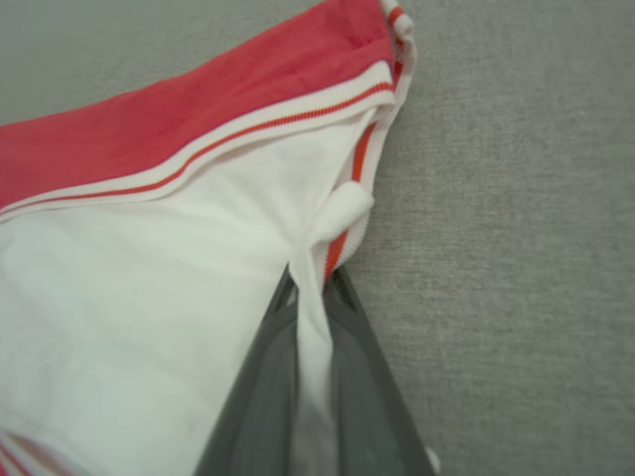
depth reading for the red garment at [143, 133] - 5.5in
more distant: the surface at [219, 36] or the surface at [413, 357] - the surface at [219, 36]
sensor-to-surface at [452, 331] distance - 3.4in
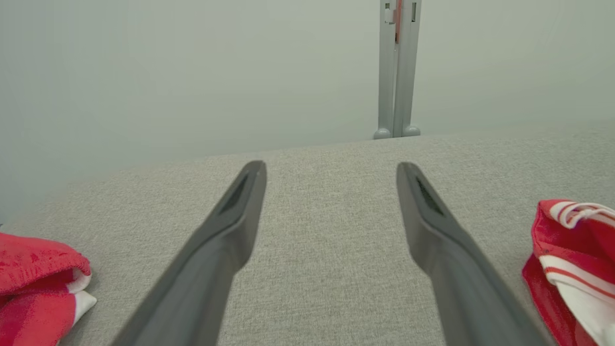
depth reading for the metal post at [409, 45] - 24.7in
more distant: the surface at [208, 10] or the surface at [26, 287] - the surface at [208, 10]
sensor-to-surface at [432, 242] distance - 3.2in
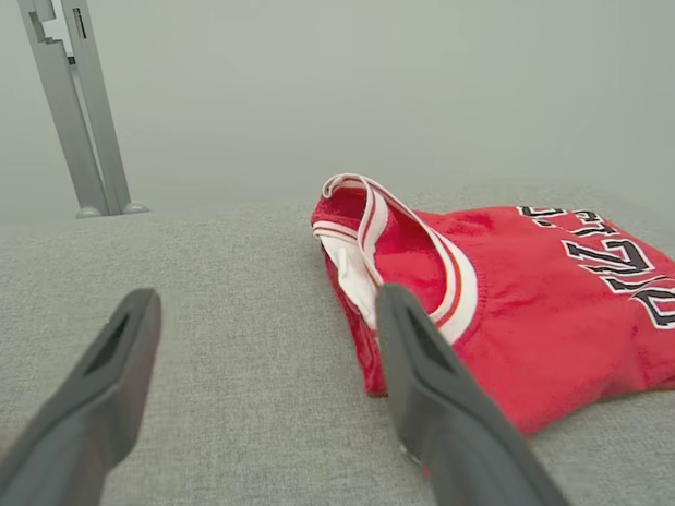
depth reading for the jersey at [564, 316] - 11.5in
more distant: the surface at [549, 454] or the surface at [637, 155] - the surface at [637, 155]
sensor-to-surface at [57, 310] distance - 12.5in
